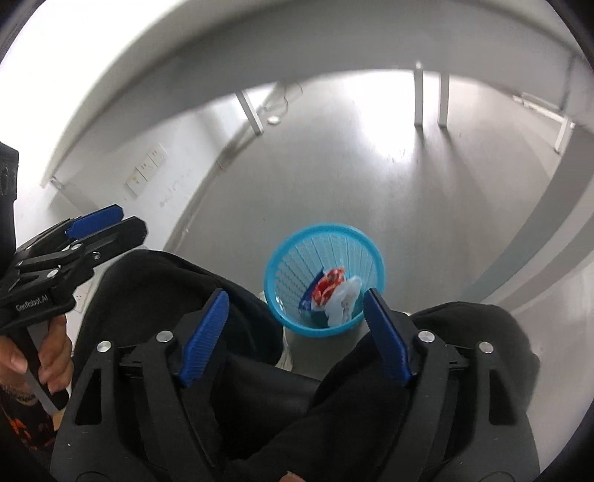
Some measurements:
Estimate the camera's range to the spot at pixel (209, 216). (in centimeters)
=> 103.3 centimeters
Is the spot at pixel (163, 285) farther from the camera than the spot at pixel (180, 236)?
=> nope
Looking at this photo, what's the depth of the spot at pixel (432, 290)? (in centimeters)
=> 58.0 centimeters
